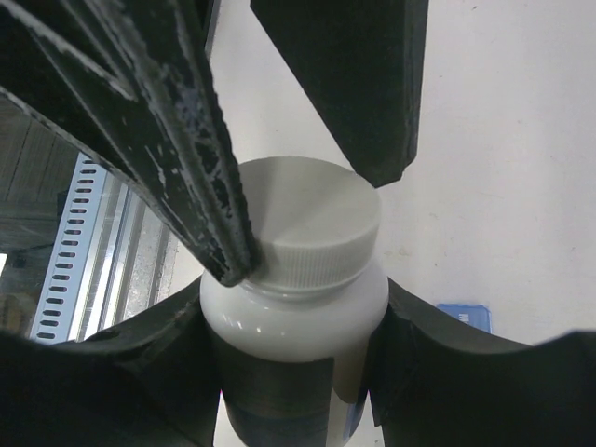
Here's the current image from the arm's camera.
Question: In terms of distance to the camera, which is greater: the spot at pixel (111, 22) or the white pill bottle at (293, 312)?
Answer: I'd go with the white pill bottle at (293, 312).

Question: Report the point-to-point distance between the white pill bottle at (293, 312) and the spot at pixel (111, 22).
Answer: It comes to 63mm.

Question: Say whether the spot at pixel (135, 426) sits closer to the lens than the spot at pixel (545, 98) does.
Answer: Yep.

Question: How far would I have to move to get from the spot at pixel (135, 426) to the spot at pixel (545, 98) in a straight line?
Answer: Looks like 398mm.

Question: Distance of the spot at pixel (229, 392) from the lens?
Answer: Roughly 105mm.

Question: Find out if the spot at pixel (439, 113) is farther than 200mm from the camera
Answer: Yep.

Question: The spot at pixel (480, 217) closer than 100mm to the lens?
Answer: Nope.

